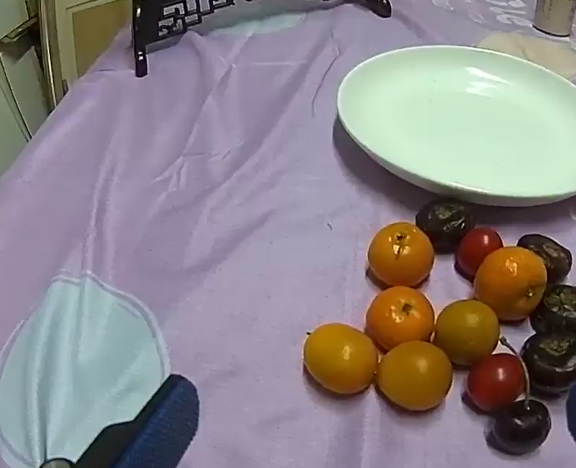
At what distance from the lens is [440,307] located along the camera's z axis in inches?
10.31

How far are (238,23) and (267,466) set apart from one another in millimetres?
634

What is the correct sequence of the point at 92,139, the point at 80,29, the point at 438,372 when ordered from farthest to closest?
the point at 80,29 → the point at 92,139 → the point at 438,372

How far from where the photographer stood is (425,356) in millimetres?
209

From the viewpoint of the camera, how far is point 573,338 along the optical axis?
0.205 meters

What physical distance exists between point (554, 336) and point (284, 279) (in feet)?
0.553

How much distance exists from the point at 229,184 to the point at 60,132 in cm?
26.7

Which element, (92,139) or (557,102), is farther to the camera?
(92,139)

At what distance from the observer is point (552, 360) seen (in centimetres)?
19.7

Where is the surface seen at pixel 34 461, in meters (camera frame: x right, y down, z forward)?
(-0.155, 0.126, 0.209)

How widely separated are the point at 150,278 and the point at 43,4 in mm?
1447

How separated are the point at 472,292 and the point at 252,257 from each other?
0.482 ft

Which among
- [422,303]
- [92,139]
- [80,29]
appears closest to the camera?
[422,303]

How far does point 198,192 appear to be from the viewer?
0.361 m

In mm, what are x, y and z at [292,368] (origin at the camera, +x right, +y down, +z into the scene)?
(1, 75, 246)

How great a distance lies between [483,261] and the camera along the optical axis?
0.800ft

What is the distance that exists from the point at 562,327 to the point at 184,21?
0.628m

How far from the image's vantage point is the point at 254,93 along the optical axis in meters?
0.473

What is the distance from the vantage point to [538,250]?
256mm

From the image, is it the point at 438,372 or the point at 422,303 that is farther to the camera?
the point at 422,303

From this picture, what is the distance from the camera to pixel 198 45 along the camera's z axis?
58.3 cm

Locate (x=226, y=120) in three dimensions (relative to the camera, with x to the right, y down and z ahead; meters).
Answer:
(-0.063, -0.111, 0.435)

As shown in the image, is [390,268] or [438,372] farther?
[390,268]
